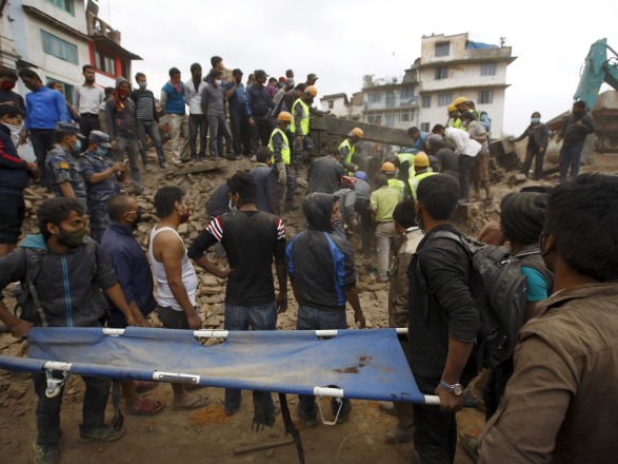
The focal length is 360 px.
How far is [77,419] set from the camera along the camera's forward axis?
3.43m

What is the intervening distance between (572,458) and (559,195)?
33.3 inches

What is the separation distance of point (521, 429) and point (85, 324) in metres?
3.11

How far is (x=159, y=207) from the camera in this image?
315 cm

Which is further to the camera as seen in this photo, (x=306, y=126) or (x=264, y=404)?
(x=306, y=126)

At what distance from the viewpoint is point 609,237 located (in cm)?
109

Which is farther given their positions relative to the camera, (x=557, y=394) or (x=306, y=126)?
(x=306, y=126)

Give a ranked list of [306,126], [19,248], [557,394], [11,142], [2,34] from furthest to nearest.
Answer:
[2,34] > [306,126] > [11,142] > [19,248] > [557,394]

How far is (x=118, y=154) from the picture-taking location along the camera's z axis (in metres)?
7.20

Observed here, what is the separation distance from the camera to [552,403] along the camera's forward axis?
1.02 metres

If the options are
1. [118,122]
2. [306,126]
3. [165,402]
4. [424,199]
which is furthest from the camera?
[306,126]

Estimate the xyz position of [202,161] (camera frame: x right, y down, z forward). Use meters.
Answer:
(-2.52, -1.67, 8.53)

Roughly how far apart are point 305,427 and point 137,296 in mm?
1985

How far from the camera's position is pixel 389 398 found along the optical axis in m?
2.10

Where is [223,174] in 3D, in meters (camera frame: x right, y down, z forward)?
(-2.00, -1.35, 8.43)

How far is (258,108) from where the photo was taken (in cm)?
890

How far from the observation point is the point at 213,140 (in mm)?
8490

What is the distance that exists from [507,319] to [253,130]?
8511mm

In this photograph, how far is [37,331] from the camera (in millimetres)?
2724

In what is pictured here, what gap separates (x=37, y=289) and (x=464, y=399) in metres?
3.06

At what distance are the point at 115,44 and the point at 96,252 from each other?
26705mm

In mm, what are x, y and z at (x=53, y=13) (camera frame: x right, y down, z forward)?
(-13329, -11395, 18909)
